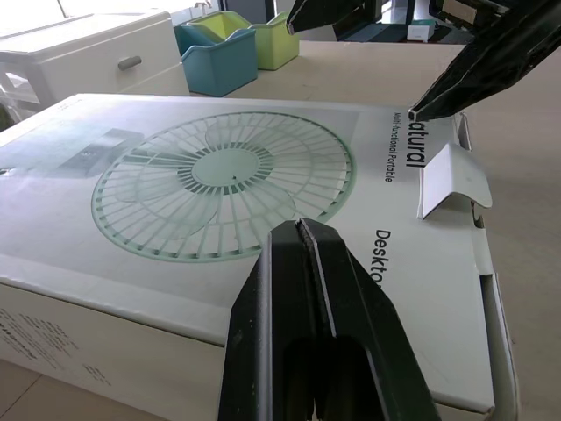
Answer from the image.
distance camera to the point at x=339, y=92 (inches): 16.9
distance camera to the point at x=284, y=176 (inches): 5.6
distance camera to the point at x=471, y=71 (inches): 5.8
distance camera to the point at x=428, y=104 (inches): 6.2
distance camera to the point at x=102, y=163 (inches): 6.3
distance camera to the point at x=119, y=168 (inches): 6.1
